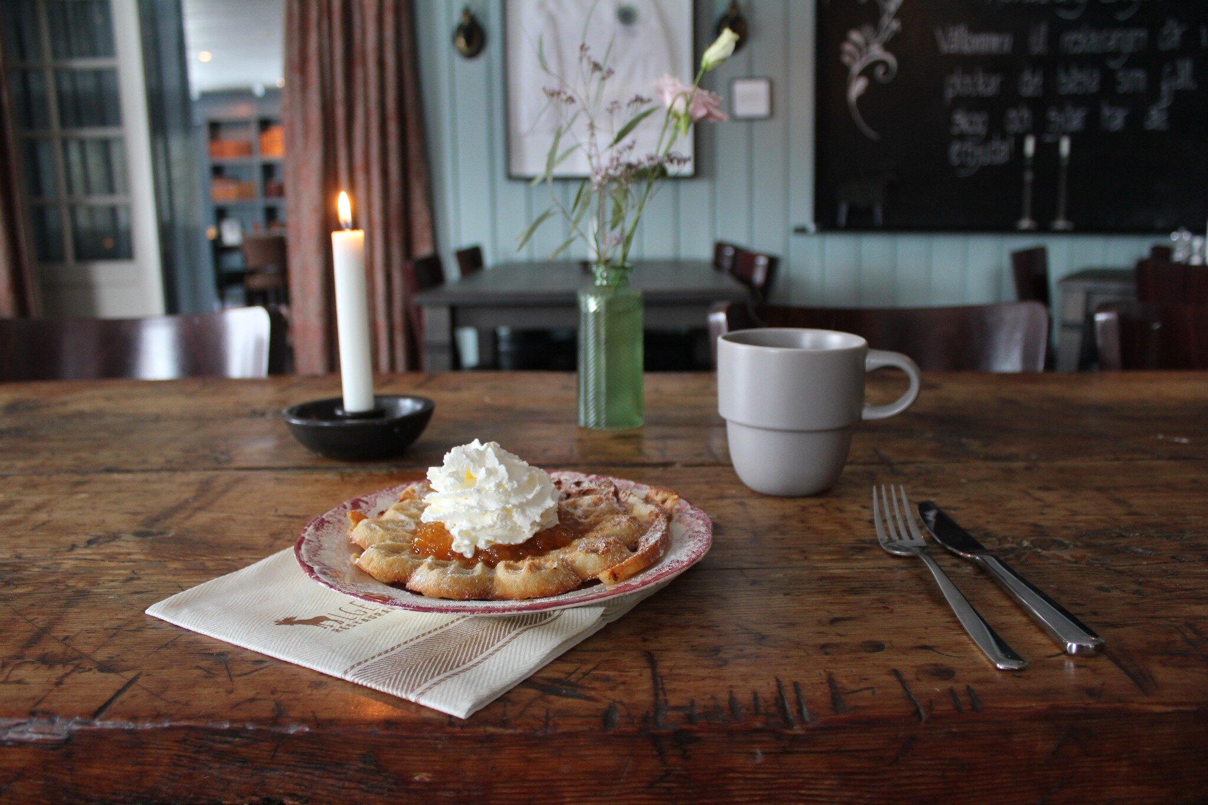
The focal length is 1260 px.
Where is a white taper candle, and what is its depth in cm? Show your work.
Pixel: (353, 313)
Edges: (343, 192), (360, 411)
Size in pixels = √((360 − 343)² + (411 − 192)²) = 220 px
Physical size ≈ 15.6 cm
Depth = focal length × physical size / size in pixels = 1260 × 15.6 / 220 = 89.3 cm
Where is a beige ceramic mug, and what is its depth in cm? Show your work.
Pixel: (797, 402)
Edges: (730, 450), (901, 354)
Size in pixels = √((901 − 730)² + (450 − 354)²) = 196 px
Physical size ≈ 11.8 cm
Depth = focal length × physical size / size in pixels = 1260 × 11.8 / 196 = 75.9 cm
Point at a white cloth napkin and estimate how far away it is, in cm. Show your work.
Pixel: (382, 635)
Edges: (150, 610), (657, 588)
Size in pixels = √((657 − 150)² + (610 − 588)²) = 507 px
Physical size ≈ 23.0 cm
Depth = focal length × physical size / size in pixels = 1260 × 23.0 / 507 = 57.2 cm
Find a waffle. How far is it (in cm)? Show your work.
Pixel: (532, 564)
Edges: (355, 559), (669, 532)
Size in pixels = √((669 − 355)² + (559 − 532)²) = 315 px
Physical size ≈ 15.4 cm
Depth = focal length × physical size / size in pixels = 1260 × 15.4 / 315 = 61.6 cm
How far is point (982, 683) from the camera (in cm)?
52.7
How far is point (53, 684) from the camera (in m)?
0.534
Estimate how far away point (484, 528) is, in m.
0.614
